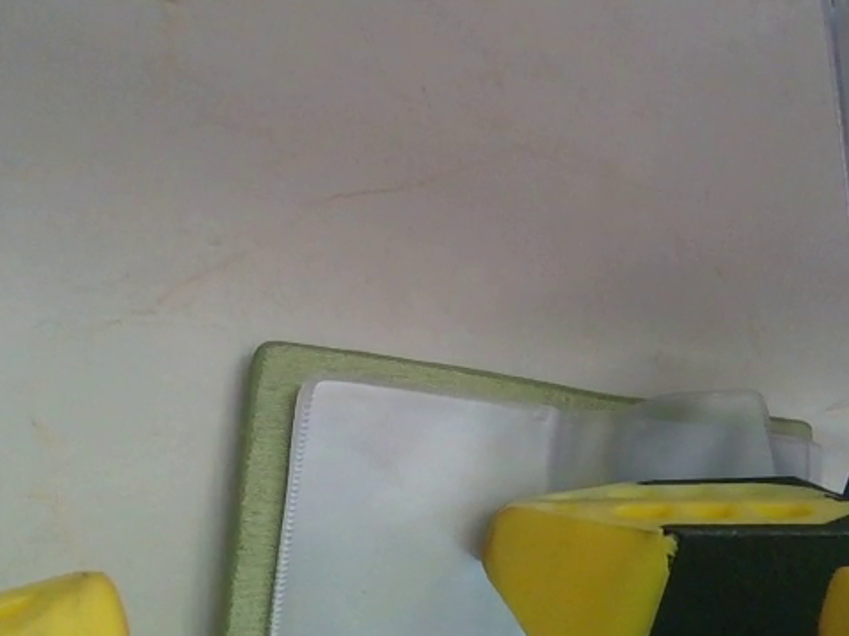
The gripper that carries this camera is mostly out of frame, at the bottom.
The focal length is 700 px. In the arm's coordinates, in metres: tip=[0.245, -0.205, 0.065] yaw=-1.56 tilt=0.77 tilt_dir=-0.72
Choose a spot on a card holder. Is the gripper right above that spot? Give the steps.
Card holder: at (396, 526)
Going straight down, the gripper lands at: (334, 550)
Error right in the picture ≈ 0.013 m
Error up in the picture ≈ 0.004 m
Picture right, in the arm's axes = (cos(yaw), sin(yaw)) = (cos(-1.56), sin(-1.56)) = (0.011, -1.000)
Picture up, in the arm's axes = (-sin(yaw), cos(yaw)) = (1.000, 0.011)
Move = error right * picture right + error up * picture up = 0.013 * (0.011, -1.000) + 0.004 * (1.000, 0.011) = (0.004, -0.013) m
Target = tip + move = (0.245, -0.205) + (0.004, -0.013) = (0.249, -0.218) m
Distance to move = sqrt(0.004^2 + (-0.013)^2) = 0.014 m
Lined up (within 0.02 m)? 0.014 < 0.02, so yes
